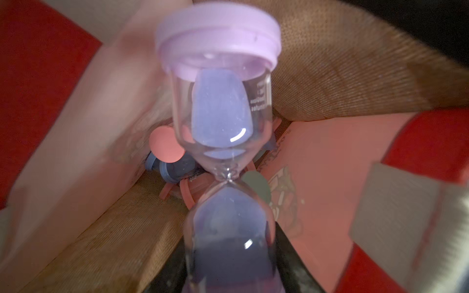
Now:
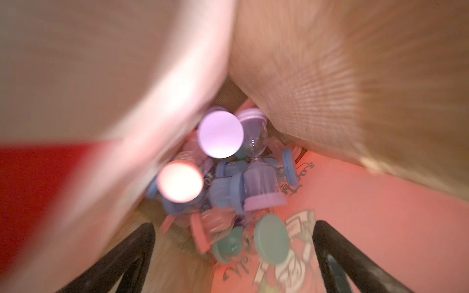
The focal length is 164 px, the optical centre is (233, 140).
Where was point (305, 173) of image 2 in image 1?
[284, 139]
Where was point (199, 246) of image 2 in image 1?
[187, 204]
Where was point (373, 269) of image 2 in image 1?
moved
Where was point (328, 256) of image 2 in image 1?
on the gripper
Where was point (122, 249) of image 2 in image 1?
on the gripper
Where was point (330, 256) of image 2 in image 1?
on the gripper
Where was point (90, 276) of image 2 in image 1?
on the gripper
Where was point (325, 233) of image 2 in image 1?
on the gripper
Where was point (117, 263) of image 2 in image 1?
on the gripper
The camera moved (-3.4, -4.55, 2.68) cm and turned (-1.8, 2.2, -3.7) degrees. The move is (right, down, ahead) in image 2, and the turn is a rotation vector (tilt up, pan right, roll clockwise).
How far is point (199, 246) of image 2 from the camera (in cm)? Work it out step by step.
Match in image 1: (187, 204)
Lens distortion: small, but non-square pixels can throw off triangulation
Estimated depth ≈ 18.3 cm
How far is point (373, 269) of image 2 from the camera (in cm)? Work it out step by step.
Match in image 1: it moved, so can't triangulate
Estimated depth ≈ 6.2 cm
